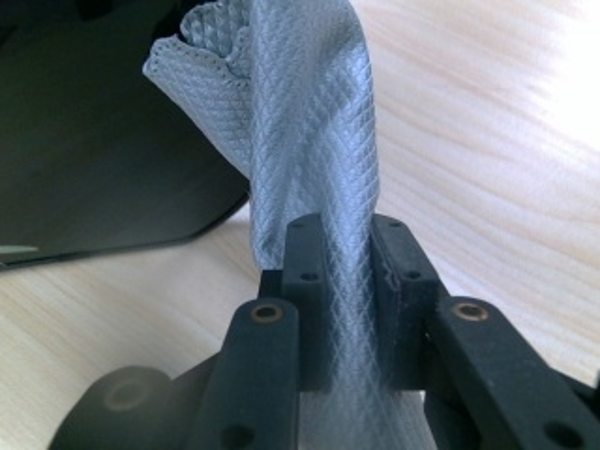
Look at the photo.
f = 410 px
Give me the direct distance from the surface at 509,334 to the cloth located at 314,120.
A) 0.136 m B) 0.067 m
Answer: B
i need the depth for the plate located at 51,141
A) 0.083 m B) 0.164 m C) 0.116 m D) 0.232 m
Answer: C
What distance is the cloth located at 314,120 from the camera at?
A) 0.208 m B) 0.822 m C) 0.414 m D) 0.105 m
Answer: D
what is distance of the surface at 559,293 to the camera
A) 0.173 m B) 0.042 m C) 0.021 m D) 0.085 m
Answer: A
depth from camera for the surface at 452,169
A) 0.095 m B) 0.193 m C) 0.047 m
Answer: B
